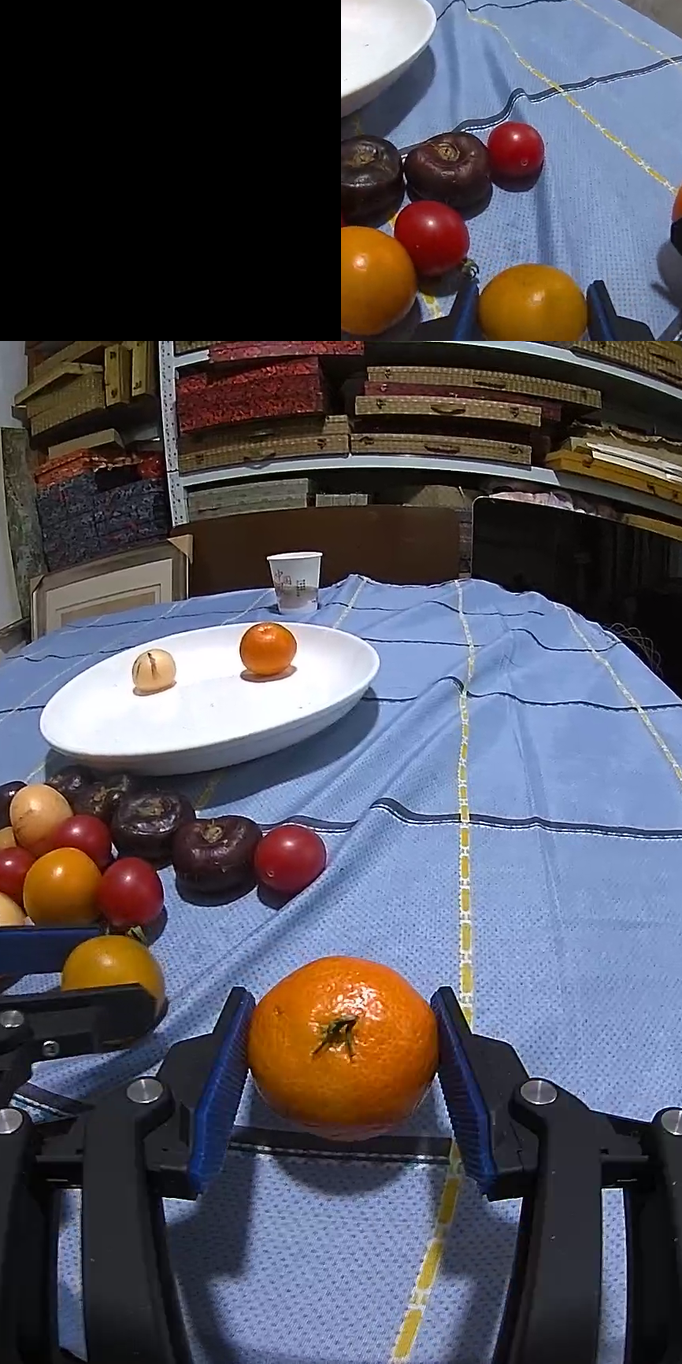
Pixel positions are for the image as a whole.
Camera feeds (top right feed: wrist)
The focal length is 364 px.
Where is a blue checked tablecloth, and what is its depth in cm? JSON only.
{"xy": [596, 62], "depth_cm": 30.0}
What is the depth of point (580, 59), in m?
0.30
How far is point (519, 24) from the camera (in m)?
0.33
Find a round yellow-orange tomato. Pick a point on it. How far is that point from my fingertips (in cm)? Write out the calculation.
Where the fingertips would meet: pixel (530, 297), depth ≈ 13.1 cm
Round yellow-orange tomato: pixel (534, 316), depth ≈ 10.6 cm
Forward = object depth − fingertip depth = 10.6 − 13.1 = -2.5 cm
Right of the fingertips ≈ 0.1 cm
Down from the fingertips ≈ -0.1 cm
Straight-line distance = √(forward² + right² + down²) = √((-2.5)² + 0.1² + (-0.1)²) = 2.5 cm
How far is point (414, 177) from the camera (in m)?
0.16
